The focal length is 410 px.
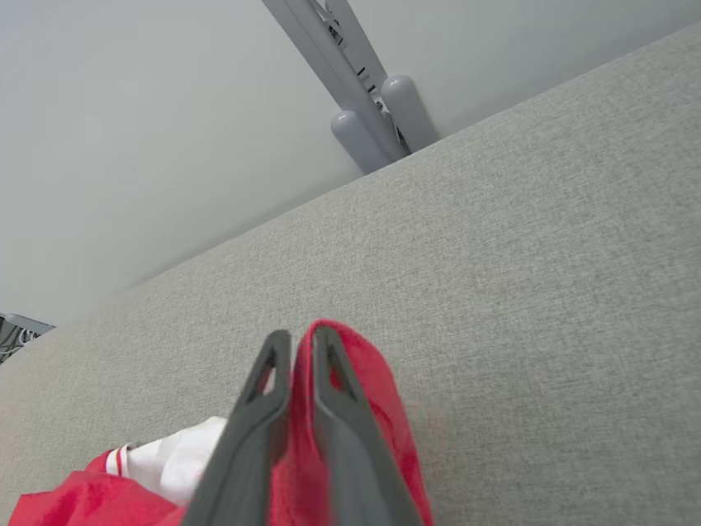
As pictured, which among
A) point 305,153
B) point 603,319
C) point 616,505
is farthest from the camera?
point 305,153

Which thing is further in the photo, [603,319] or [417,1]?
[417,1]

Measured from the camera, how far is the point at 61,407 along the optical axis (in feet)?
1.160

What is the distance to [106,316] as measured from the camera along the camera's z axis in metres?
0.400

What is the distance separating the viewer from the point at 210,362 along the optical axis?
28.0 centimetres

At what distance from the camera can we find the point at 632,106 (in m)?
0.231

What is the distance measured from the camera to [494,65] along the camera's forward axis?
475 mm

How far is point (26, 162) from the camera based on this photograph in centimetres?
50.8

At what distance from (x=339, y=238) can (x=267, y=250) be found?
6.7 cm

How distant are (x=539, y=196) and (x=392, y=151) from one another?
36.5 cm

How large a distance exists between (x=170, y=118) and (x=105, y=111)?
0.255ft

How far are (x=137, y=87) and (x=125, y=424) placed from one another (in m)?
0.363

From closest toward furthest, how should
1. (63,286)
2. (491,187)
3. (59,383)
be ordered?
(491,187) → (59,383) → (63,286)

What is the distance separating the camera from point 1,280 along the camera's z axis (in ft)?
2.471

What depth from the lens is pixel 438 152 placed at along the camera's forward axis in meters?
0.282

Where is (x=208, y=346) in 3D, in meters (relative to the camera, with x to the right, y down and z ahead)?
(-0.105, 0.062, 0.290)

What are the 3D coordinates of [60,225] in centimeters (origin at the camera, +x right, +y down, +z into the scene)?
(-48.8, -6.5, 63.0)

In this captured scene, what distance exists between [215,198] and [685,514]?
1.963 ft

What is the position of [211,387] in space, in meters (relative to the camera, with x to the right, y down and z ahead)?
(-0.094, 0.085, 0.267)

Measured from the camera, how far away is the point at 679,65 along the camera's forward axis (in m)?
0.230

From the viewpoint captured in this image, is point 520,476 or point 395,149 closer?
point 520,476

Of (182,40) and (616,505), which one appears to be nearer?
(616,505)

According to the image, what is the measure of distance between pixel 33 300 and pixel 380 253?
0.934 metres
